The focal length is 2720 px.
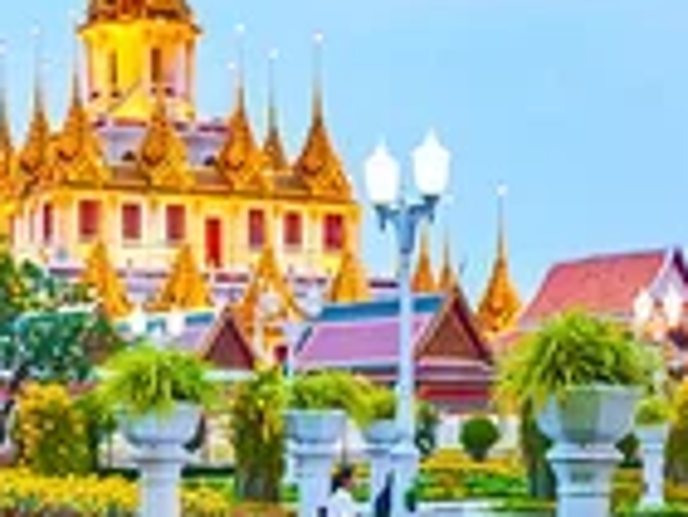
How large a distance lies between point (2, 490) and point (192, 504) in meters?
1.57

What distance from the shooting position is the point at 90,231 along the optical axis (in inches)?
3054

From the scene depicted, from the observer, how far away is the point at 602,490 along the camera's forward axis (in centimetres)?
1387

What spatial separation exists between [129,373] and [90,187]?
59.7 m

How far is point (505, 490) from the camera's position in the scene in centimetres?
3055

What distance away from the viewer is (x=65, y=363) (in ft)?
127

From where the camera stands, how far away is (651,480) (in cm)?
2711

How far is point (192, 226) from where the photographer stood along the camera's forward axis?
79561mm

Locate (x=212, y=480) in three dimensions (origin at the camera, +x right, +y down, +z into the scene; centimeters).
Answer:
(-156, 263, 3211)

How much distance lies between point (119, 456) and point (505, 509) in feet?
40.9

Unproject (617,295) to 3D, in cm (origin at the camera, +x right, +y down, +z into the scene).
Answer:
(726, 98, 7209)

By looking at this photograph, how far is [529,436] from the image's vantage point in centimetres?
2808

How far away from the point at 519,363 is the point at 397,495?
13.8ft

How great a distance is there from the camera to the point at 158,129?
78705mm

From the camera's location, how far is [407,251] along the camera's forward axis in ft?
58.3

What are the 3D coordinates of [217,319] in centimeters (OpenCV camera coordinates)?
(-235, 114, 5041)
